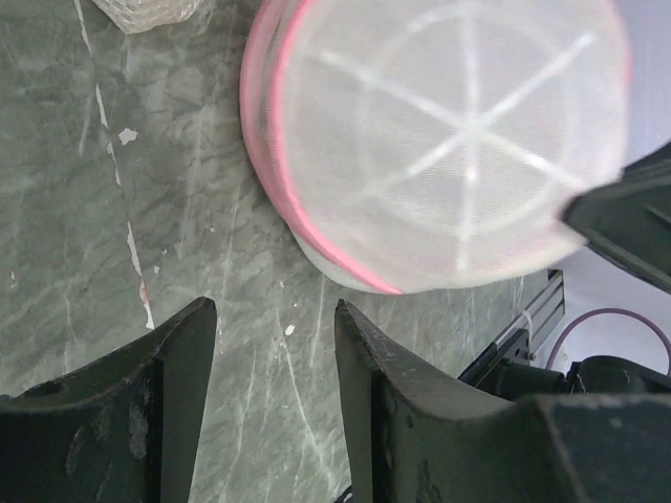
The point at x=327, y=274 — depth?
28.7 centimeters
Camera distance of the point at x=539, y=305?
65.1 centimeters
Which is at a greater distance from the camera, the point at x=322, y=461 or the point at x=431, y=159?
the point at x=322, y=461
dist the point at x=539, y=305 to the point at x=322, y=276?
46.4 centimeters
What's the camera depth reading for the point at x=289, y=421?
27.4 centimeters
